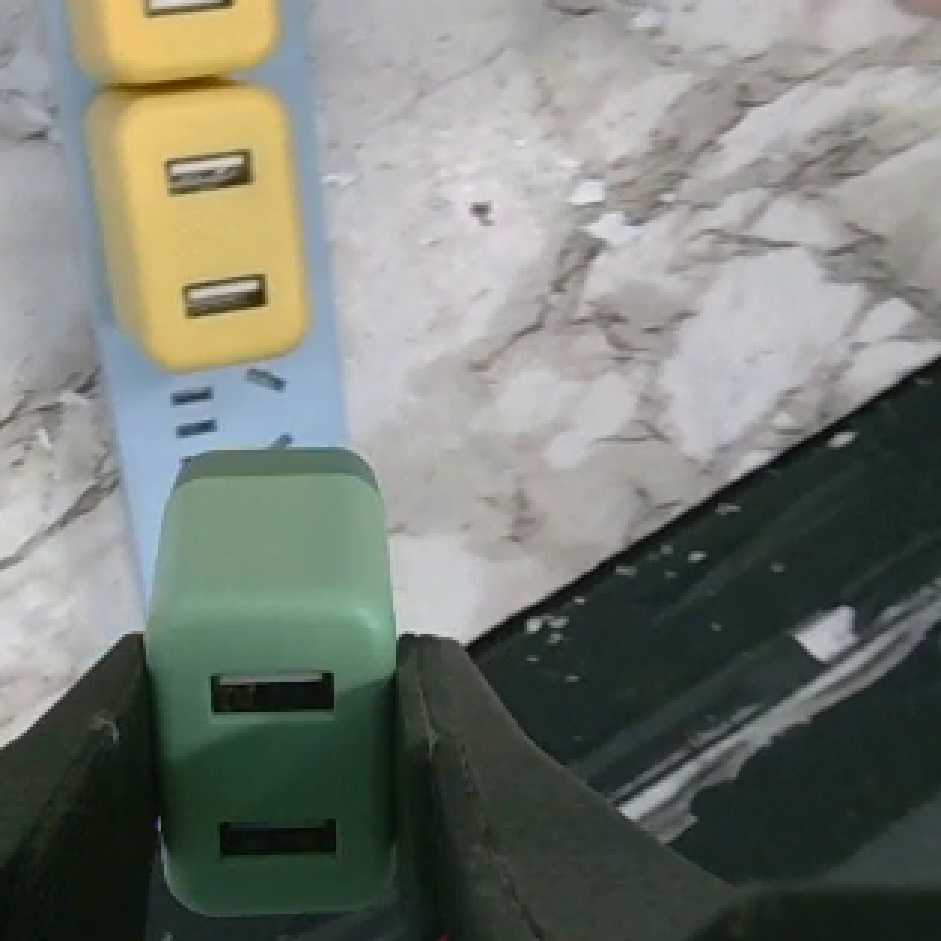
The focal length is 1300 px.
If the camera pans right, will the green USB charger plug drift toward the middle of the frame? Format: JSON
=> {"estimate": "no"}
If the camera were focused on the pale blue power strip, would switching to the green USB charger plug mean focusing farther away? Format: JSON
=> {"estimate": "no"}
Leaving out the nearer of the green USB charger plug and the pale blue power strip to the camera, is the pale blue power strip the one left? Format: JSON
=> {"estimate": "yes"}
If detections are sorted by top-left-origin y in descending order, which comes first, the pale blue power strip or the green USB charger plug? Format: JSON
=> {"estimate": "the green USB charger plug"}
